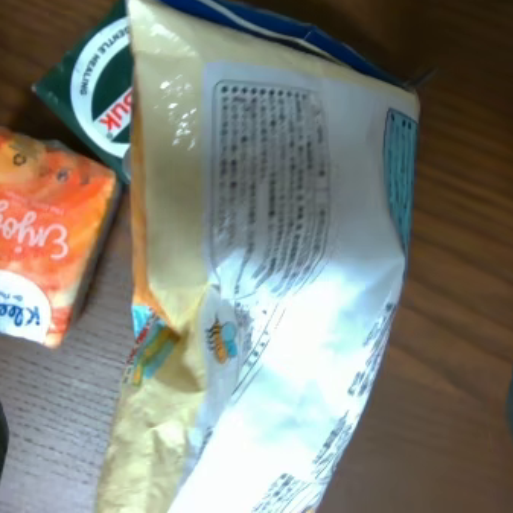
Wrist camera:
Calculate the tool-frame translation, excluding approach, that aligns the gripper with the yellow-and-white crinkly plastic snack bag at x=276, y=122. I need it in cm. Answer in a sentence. Aligning the claw with the yellow-and-white crinkly plastic snack bag at x=276, y=122 in the end effector's frame takes 0.9 centimetres right and 4.6 centimetres up.
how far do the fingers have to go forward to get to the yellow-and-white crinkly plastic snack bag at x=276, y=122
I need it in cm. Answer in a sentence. In the gripper's forward direction, the gap from the tips to the yellow-and-white crinkly plastic snack bag at x=276, y=122 measures 5.2 centimetres.
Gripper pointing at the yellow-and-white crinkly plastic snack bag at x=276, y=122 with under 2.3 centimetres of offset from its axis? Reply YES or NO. NO
